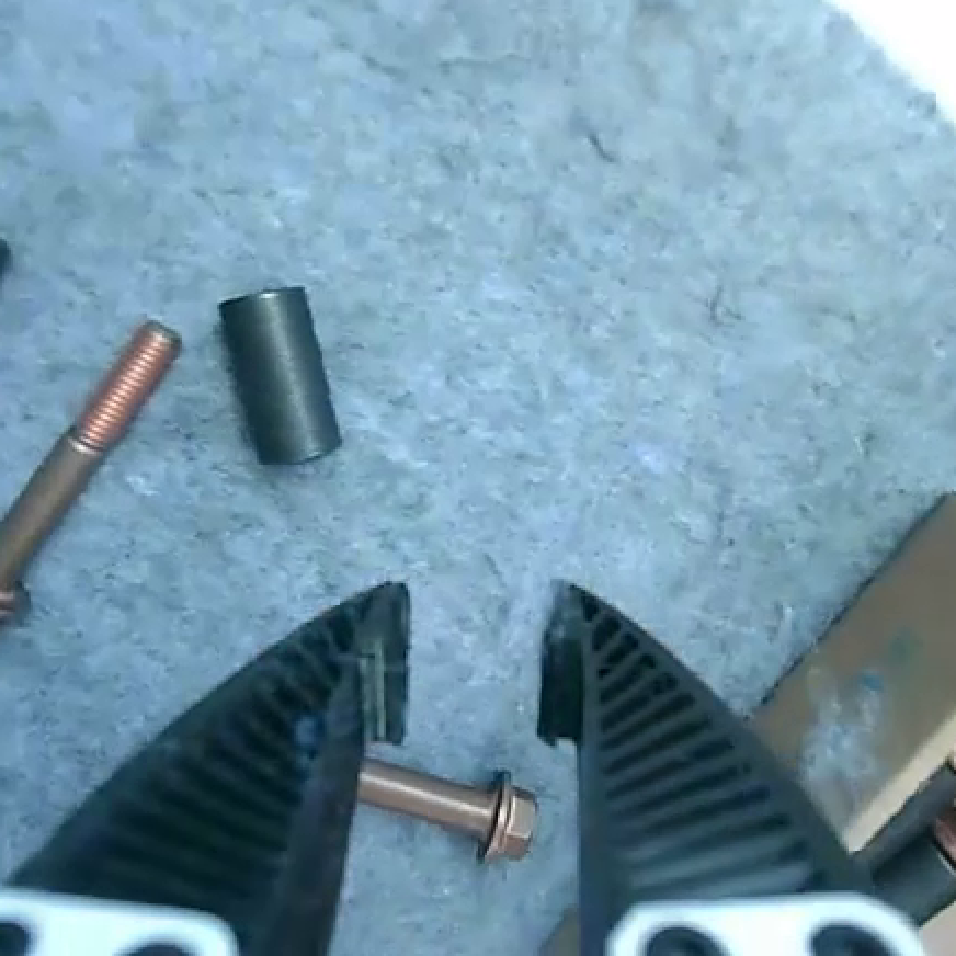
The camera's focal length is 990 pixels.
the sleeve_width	19 mm
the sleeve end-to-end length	35 mm
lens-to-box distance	206 mm
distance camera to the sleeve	197 mm
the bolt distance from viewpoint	221 mm
